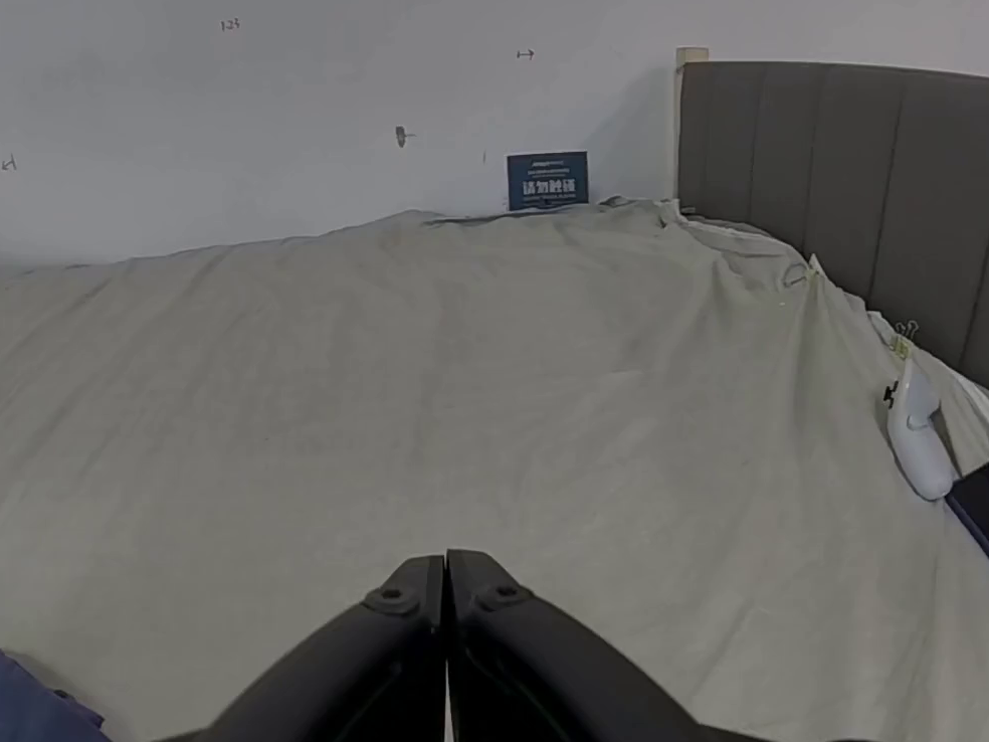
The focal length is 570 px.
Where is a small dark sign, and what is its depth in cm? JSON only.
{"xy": [539, 178], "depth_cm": 121.2}
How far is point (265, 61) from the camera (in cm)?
107.4
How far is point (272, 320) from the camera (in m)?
0.716
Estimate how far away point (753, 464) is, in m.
0.389
